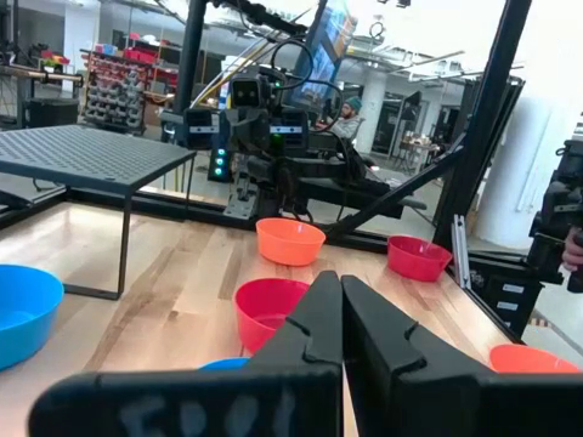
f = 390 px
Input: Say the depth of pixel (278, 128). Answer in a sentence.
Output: Pixel (278, 128) appears at a camera distance of 696 mm.
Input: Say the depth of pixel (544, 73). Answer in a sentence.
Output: Pixel (544, 73) appears at a camera distance of 3161 mm.
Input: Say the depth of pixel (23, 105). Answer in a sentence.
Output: Pixel (23, 105) appears at a camera distance of 3452 mm.
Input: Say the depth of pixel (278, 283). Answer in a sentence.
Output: Pixel (278, 283) appears at a camera distance of 463 mm.
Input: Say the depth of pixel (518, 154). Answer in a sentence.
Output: Pixel (518, 154) appears at a camera distance of 3345 mm.
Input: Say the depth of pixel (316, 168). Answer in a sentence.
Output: Pixel (316, 168) appears at a camera distance of 734 mm.
